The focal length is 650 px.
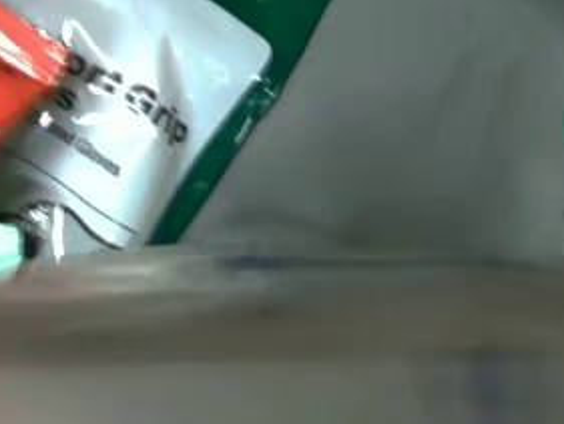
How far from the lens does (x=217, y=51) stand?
139mm

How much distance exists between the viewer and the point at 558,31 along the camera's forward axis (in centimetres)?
14.6

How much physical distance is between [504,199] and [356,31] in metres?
0.053

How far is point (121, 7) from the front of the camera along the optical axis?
131 mm

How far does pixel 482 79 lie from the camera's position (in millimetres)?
148

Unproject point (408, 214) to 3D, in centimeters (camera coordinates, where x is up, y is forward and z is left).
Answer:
(0.0, 15.0, -2.9)

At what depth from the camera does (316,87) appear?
14.4 centimetres

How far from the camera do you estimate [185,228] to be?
0.140 metres

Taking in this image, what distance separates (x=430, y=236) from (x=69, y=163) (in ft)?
0.265

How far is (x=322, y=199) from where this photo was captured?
0.485 ft

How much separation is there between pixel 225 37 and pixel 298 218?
1.69 inches

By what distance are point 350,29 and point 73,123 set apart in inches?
2.47

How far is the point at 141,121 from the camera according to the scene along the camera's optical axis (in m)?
0.131

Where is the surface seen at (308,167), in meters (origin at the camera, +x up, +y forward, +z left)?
(0.010, 0.147, -0.006)

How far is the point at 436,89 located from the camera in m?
0.148

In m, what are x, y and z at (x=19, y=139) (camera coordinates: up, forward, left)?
(0.014, 0.124, 0.050)
